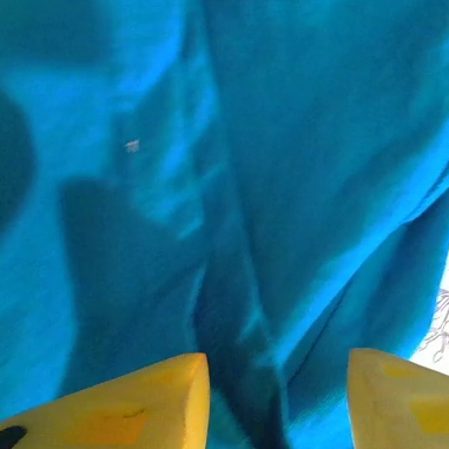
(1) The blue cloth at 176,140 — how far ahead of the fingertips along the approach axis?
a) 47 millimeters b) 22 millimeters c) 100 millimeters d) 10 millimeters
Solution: a)
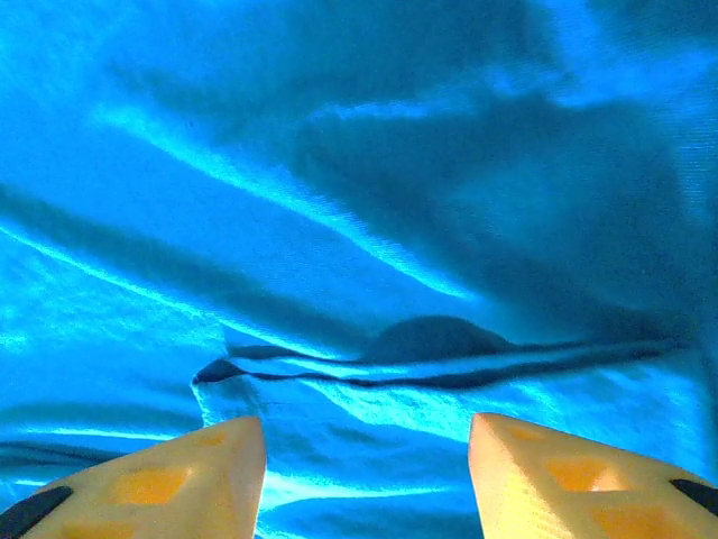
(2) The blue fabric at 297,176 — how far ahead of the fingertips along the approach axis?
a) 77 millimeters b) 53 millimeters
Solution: b)
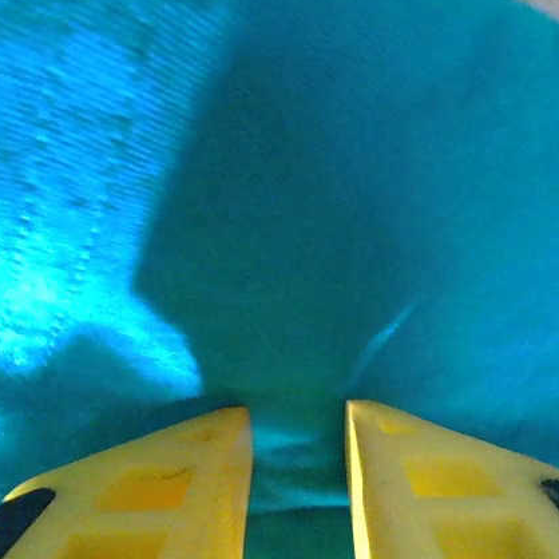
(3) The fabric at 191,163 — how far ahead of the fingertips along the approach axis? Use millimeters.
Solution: 6 millimeters
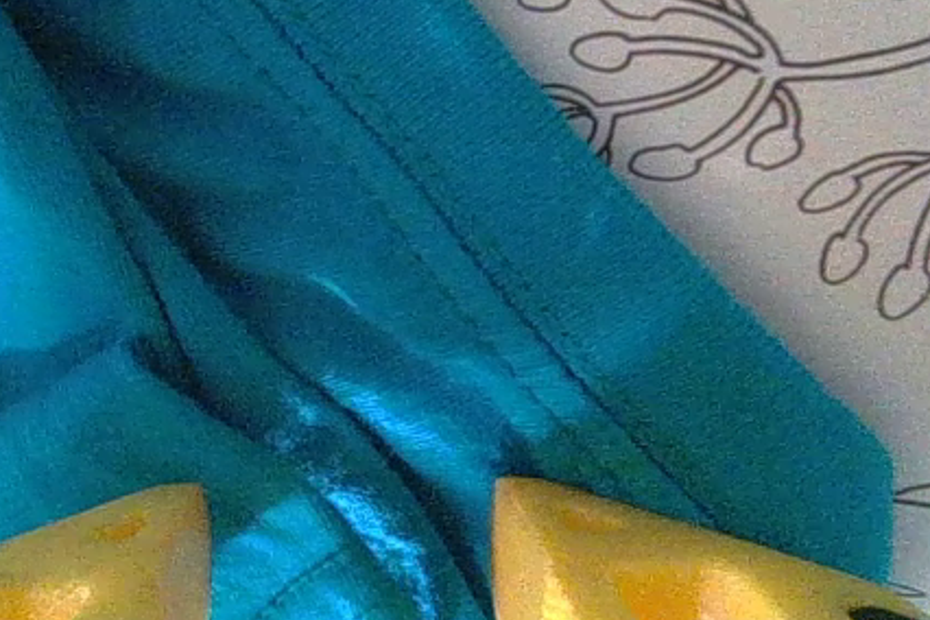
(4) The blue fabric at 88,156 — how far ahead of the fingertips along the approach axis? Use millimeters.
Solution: 12 millimeters
